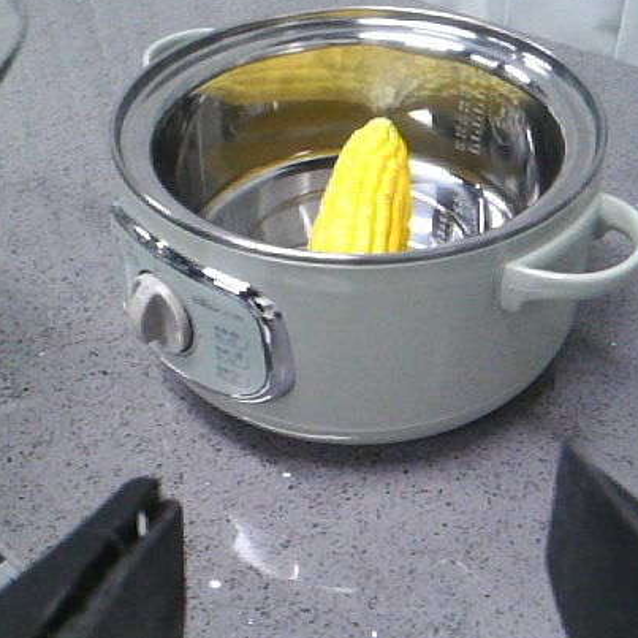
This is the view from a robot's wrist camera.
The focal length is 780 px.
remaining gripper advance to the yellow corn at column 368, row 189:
0.30 metres
